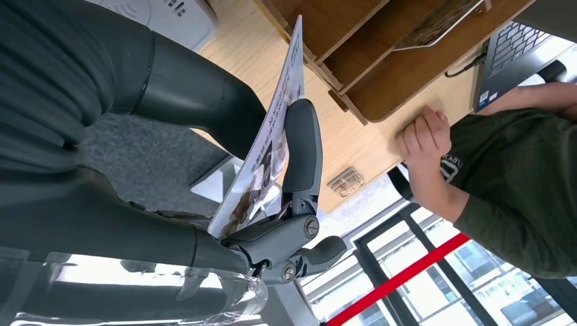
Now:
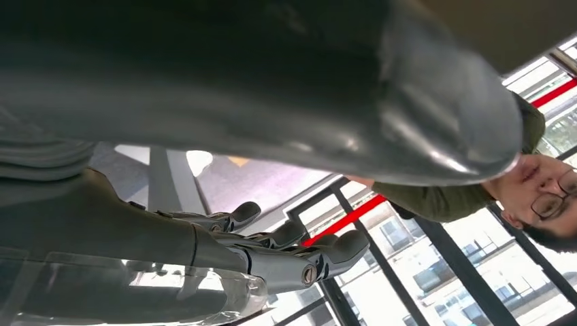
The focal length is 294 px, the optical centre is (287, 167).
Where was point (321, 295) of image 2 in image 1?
out of view
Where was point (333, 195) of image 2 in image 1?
[402, 222]
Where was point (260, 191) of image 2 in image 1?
[328, 221]
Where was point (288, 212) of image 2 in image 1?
[356, 241]
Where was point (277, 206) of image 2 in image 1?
[344, 235]
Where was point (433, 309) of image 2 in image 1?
out of view
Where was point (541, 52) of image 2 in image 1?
out of view
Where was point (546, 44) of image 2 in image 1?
out of view
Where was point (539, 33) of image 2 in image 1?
out of view
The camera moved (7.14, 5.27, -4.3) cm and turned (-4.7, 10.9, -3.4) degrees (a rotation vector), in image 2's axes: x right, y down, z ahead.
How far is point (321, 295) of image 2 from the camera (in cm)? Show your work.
In image 1: out of view, so can't triangulate
Depth by eye ≈ 320.3 cm
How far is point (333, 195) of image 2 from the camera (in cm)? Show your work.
In image 1: (402, 222)
Lens distortion: small
Without the rotation = (402, 222) rotated by (4.7, -10.9, 3.4) degrees = (338, 200)
Parallax in x = 338 - 333 = 5 px, too small to triangulate
Depth by eye ≈ 363.5 cm
